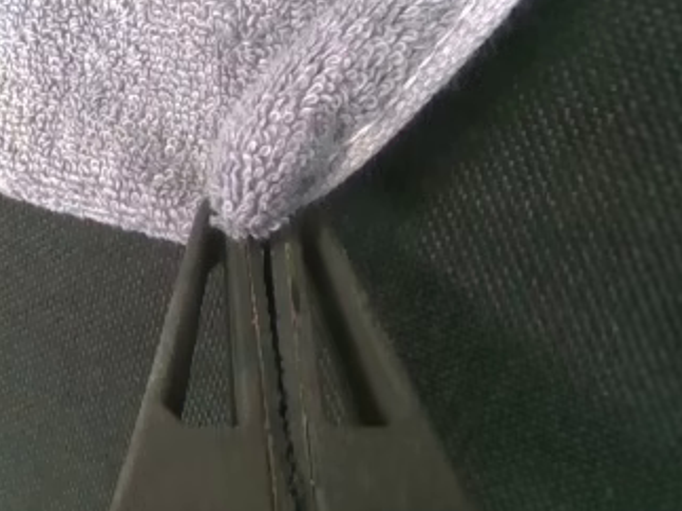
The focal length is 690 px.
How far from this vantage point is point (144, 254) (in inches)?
5.76

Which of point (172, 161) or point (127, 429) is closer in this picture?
point (172, 161)

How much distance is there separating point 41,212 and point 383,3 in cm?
8.9

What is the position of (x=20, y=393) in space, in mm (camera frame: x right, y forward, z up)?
(-82, 165, -36)

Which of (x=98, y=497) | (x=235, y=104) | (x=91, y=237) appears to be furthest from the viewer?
(x=98, y=497)

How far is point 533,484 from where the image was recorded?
0.143 meters

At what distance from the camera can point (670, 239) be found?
12.6cm

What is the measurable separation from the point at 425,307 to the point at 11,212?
95mm

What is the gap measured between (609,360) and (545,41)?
0.057 metres

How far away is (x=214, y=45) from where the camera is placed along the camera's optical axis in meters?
0.128

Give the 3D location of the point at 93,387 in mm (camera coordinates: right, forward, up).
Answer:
(-60, 160, -32)

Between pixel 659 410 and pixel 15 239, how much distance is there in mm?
137

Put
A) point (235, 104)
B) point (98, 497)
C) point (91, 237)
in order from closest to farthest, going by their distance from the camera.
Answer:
point (235, 104) → point (91, 237) → point (98, 497)

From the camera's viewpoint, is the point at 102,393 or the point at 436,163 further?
the point at 102,393

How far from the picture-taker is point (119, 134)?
0.136 metres

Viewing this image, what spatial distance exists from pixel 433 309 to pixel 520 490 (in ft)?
0.133

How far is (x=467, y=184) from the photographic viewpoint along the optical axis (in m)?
0.129

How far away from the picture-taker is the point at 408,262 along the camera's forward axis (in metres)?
0.136

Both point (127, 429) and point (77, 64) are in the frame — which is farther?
point (127, 429)

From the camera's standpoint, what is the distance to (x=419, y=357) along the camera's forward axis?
140 mm

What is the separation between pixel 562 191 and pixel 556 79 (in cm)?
1.9

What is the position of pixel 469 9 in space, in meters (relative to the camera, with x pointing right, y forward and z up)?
(0.019, 0.108, 0.037)

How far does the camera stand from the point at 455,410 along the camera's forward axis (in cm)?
14.2
